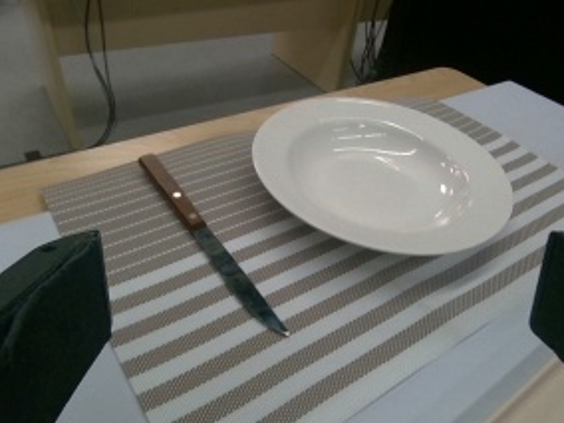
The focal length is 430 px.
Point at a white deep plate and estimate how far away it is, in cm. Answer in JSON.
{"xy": [380, 169], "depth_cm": 39.6}
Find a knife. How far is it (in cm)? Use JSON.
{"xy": [211, 243], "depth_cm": 31.5}
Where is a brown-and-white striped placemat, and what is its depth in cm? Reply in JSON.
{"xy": [181, 396], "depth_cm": 23.5}
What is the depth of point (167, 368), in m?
0.245
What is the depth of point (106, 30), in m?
1.336
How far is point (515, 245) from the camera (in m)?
0.352
